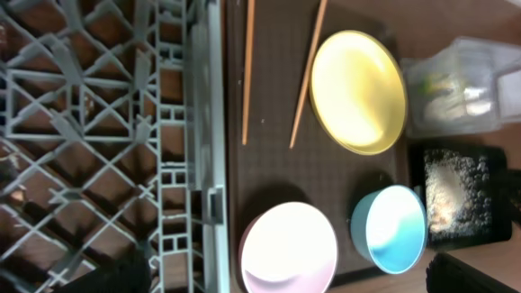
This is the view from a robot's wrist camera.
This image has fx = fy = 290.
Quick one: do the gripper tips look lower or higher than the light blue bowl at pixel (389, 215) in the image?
Lower.
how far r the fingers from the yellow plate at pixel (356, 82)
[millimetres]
About 399 millimetres.
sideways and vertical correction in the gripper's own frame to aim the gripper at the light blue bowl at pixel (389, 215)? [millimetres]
Right: 151 millimetres; down: 197 millimetres.
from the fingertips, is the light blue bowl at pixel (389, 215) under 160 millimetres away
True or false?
False.
